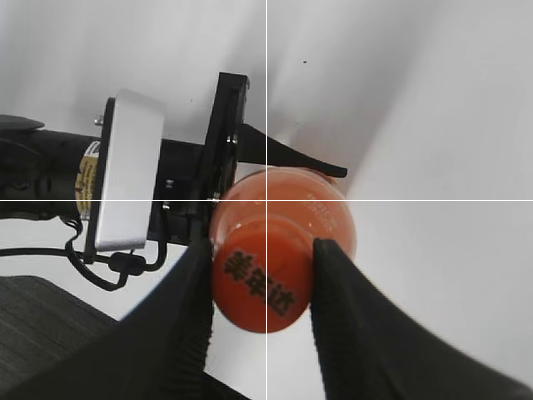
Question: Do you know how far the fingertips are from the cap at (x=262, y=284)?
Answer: 1.3 centimeters

